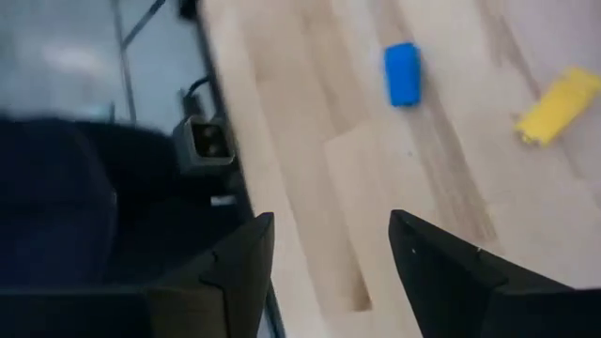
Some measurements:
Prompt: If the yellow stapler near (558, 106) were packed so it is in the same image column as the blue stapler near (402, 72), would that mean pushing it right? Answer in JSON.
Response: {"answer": "no"}

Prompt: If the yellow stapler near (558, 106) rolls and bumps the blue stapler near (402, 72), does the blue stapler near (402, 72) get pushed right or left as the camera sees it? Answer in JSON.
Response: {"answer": "left"}

